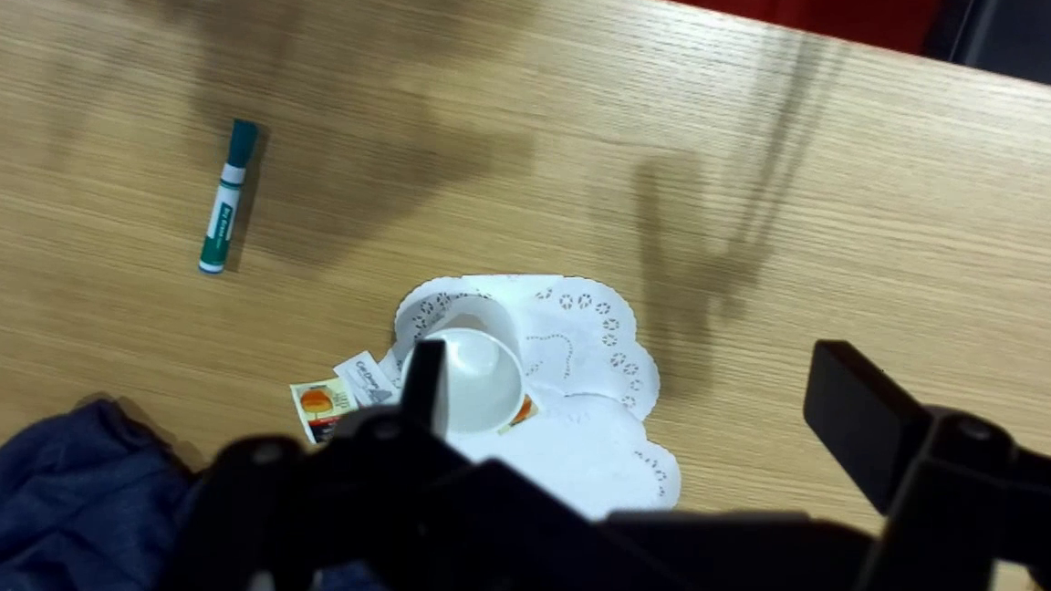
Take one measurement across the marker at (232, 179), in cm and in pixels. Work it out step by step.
True size: about 13.4 cm
Edge pixels: (209, 272), (247, 121)
Size in pixels = sqrt((247 - 209)^2 + (272 - 121)^2) = 156 px
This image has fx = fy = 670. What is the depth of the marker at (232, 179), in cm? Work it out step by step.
Distance from the camera = focal length * true size / size in pixels = 670 * 13.4 / 156 = 57.6 cm
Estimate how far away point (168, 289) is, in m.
0.59
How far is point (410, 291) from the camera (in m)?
0.59
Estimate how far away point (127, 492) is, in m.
0.66
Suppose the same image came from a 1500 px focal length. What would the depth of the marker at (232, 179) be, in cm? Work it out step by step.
Distance from the camera = focal length * true size / size in pixels = 1500 * 13.4 / 156 = 128.8 cm
